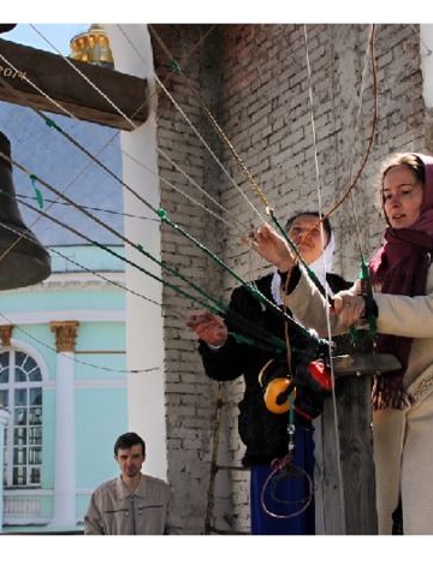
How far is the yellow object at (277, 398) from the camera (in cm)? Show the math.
Edges: (278, 377), (278, 414)
Physical size ≈ 9.5 cm
Apparent size = 414 - 377 = 37 px
Focal length ≈ 990 px
Depth = focal length × physical size / apparent size = 990 × 9.5 / 37 = 254.2 cm
